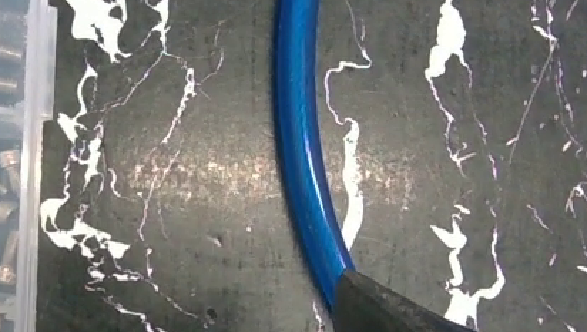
The 3D distance between the spot at pixel x=430, y=126 and the spot at pixel x=412, y=118 comes to 0.7 centimeters.
The 3D distance between the spot at pixel x=319, y=200 and the spot at pixel x=3, y=151 comes to 10.2 centimeters.
The 3D distance between the spot at pixel x=322, y=49 and the spot at pixel x=402, y=205 comes to 6.1 centimeters.
When the spot at pixel x=536, y=20 and the spot at pixel x=3, y=151 are compared by camera distance, the farther is the spot at pixel x=536, y=20.
Along the camera's viewing axis, the spot at pixel x=402, y=205 is 22.5 centimeters out.
